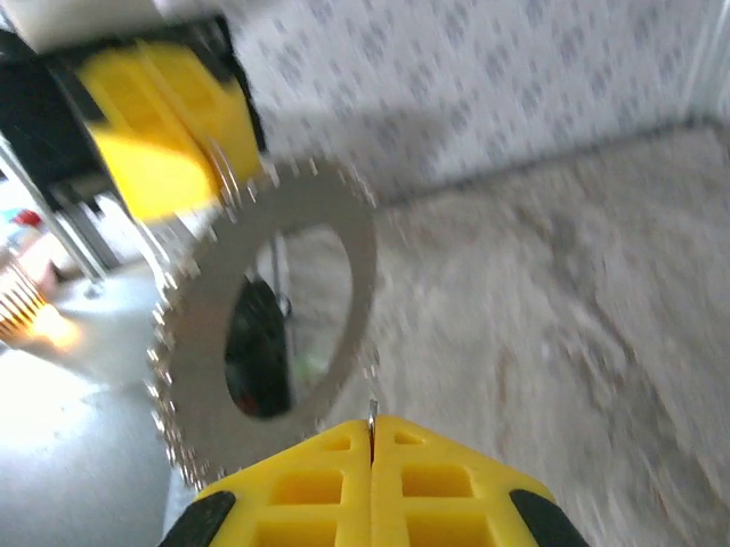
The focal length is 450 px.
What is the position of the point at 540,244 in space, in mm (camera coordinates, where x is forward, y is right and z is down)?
(569, 222, -38)

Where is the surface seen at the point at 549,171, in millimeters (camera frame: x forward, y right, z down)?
(696, 287, -161)

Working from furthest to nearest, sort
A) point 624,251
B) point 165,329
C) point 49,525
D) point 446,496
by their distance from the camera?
point 624,251
point 49,525
point 165,329
point 446,496

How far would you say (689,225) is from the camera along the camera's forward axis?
1.788 ft

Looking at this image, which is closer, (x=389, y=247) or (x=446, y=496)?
(x=446, y=496)

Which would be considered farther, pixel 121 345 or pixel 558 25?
pixel 558 25

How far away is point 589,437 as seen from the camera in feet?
1.23

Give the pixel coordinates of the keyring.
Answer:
[348,245]

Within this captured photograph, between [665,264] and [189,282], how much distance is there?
53.9 cm

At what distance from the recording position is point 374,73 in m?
0.62

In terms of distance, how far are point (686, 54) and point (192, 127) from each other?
2.758ft

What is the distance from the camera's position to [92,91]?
0.469 ft

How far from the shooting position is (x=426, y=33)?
59.9 centimetres

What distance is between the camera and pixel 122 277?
68.9 centimetres

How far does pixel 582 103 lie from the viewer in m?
0.71

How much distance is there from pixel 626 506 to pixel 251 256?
0.34 metres

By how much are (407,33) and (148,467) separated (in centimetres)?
60.0

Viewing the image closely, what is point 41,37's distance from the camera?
6.54 inches
